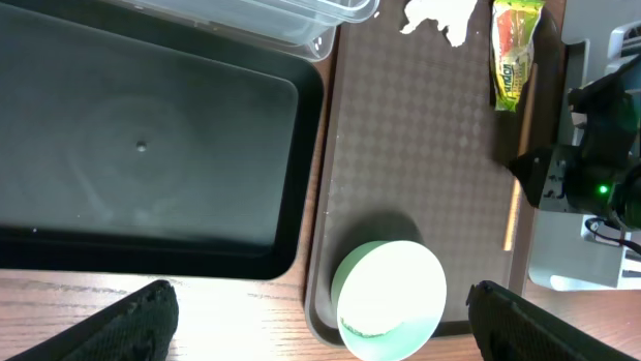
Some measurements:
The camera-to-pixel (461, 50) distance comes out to 14.9 in.
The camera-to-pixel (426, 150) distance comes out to 14.6 in.
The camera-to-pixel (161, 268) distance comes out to 10.4 in.
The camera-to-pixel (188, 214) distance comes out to 11.3 in.
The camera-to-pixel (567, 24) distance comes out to 17.0 in.
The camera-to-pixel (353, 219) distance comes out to 13.6 in.
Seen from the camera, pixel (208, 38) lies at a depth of 10.5 in.
